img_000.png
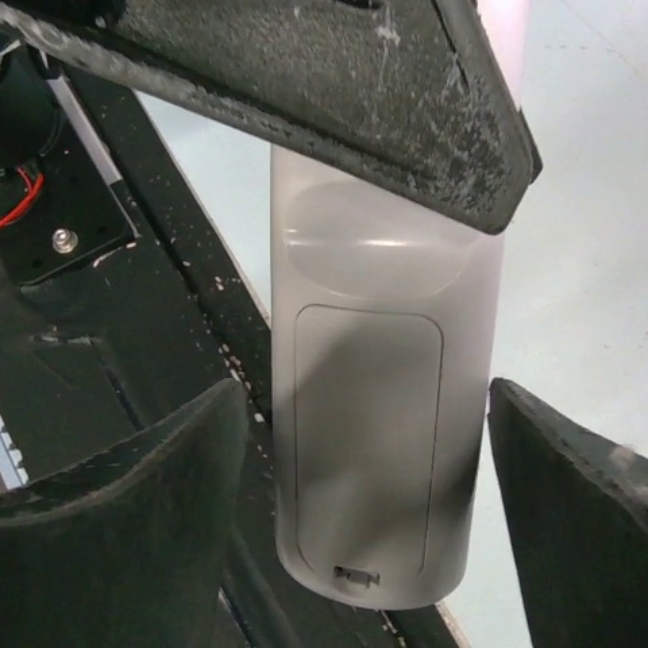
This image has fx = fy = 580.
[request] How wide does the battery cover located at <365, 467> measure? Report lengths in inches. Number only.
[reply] 1.0
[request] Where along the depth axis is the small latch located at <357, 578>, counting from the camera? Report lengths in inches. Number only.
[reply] 4.7
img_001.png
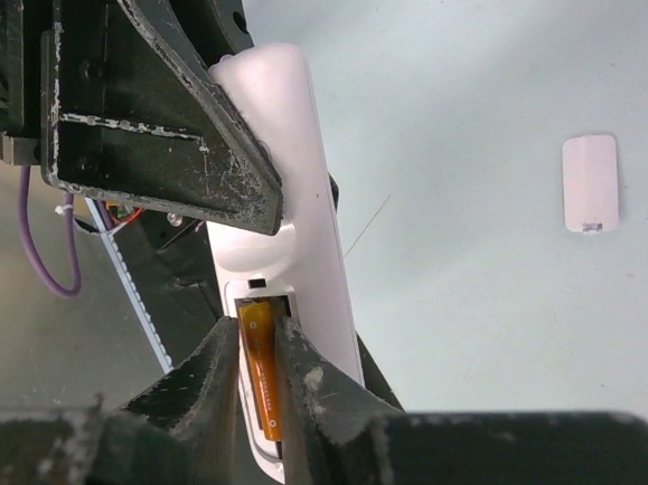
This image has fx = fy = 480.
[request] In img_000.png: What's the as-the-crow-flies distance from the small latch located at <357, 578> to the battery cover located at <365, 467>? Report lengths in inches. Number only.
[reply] 1.0
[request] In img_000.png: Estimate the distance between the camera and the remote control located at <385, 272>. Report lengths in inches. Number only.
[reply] 3.9
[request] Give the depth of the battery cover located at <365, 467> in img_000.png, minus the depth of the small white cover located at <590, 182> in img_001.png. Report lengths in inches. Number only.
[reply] -7.0
